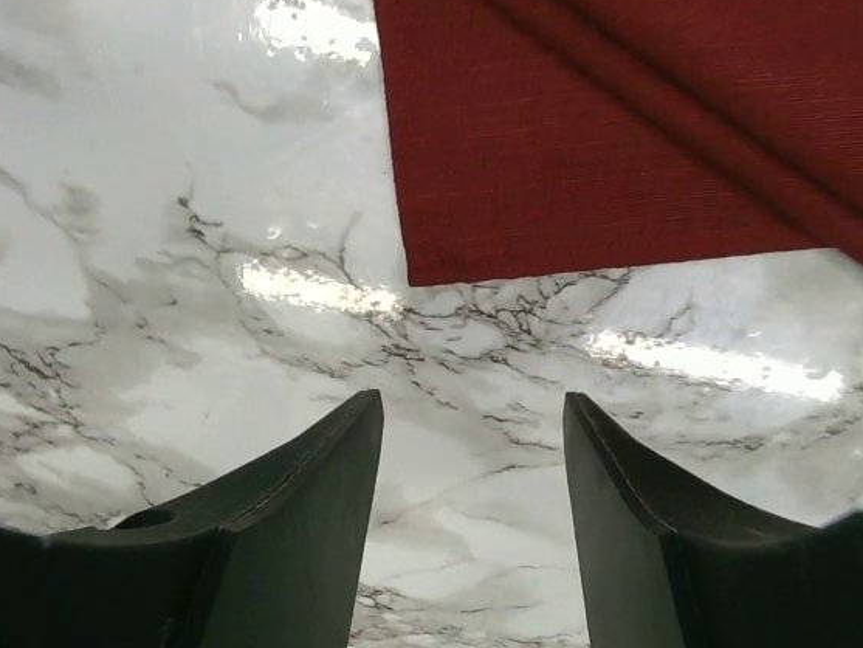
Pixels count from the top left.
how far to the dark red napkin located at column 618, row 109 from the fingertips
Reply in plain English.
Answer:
Measured from the fingertips, the dark red napkin is 104 millimetres away.
